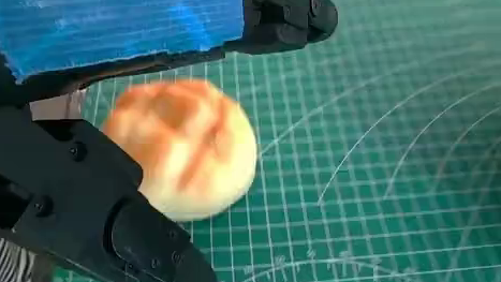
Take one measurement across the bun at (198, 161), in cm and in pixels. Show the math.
Physical span ≈ 7.3 cm
Edge pixels: (150, 82), (226, 207)
Span in the image = √((226 − 150)² + (207 − 82)²) = 146 px
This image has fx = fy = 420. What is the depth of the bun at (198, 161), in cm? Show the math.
Depth = focal length × physical span / span in the image = 420 × 7.3 / 146 = 21.0 cm
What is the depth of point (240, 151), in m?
0.209
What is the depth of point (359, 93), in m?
0.271
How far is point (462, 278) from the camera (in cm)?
20.5
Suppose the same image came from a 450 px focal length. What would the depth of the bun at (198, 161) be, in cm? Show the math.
Depth = focal length × physical span / span in the image = 450 × 7.3 / 146 = 22.5 cm
